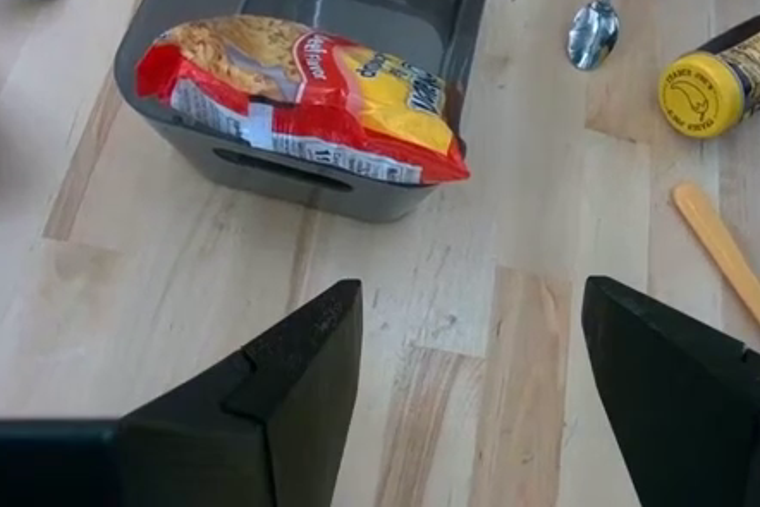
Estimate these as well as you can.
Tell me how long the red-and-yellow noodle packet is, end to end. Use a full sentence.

Judging from the image, the red-and-yellow noodle packet is about 10.3 cm long.

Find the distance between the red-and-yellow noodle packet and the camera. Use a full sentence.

The distance between the lens and the red-and-yellow noodle packet is 18.9 cm.

